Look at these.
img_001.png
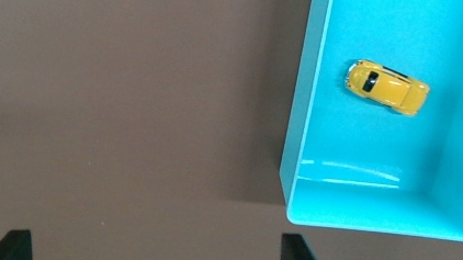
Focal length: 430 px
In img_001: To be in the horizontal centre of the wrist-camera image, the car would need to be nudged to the left.
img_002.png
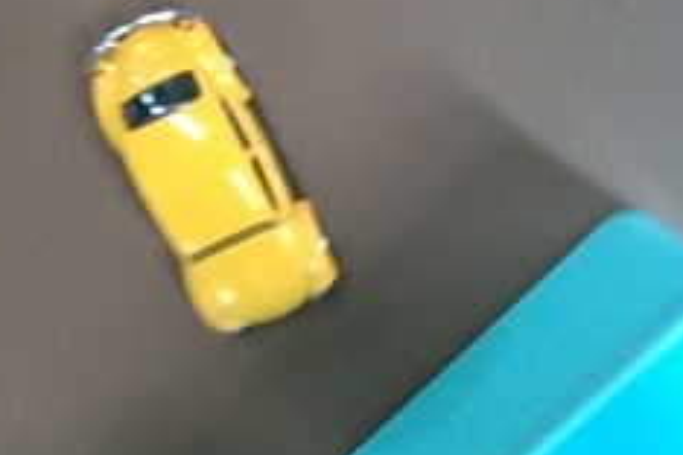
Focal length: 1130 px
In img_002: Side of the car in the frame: left.
